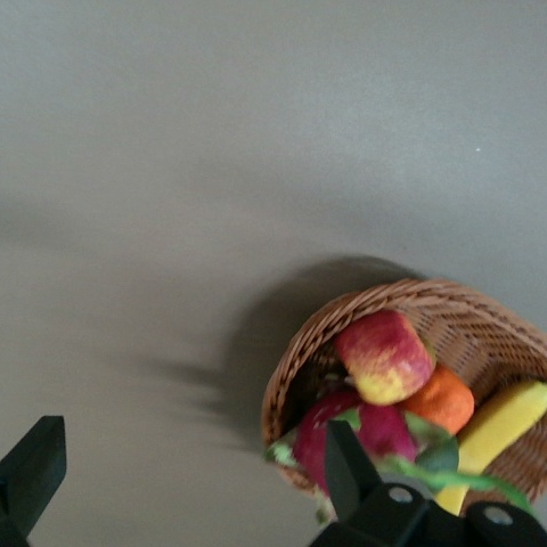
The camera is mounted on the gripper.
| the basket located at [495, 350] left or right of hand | right |
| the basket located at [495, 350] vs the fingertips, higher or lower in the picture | higher |
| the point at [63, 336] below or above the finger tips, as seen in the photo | above |
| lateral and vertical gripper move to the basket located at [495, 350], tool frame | right 10.9 inches, down 1.3 inches |
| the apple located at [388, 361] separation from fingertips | 8.1 inches |
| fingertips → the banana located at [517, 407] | 15.3 inches |
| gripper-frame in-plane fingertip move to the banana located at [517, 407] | right 11.4 inches, down 3.2 inches |
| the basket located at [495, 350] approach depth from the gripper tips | 10.5 inches |
